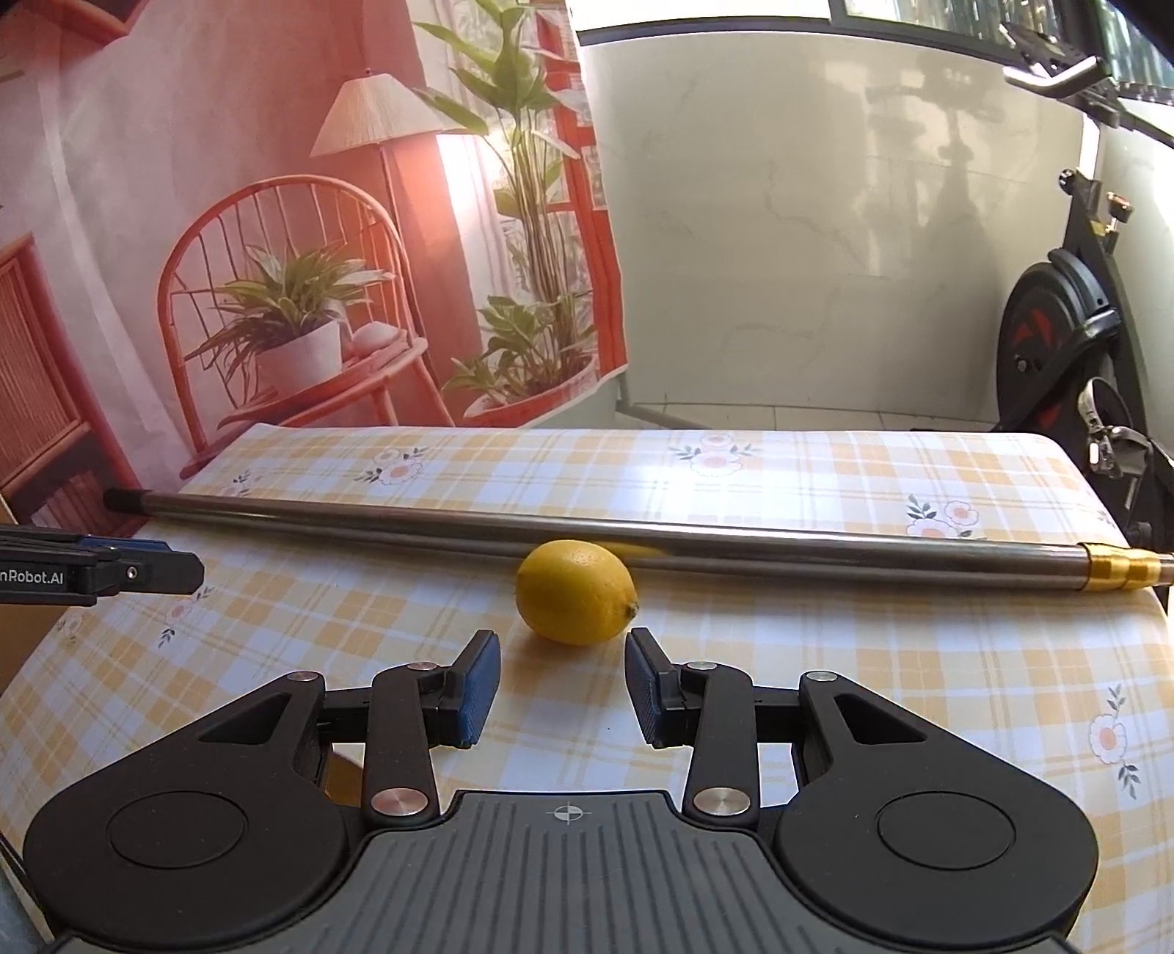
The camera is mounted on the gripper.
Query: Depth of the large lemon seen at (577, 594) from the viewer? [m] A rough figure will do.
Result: about 0.26 metres
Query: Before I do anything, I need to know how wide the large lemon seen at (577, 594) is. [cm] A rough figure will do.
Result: about 6 centimetres
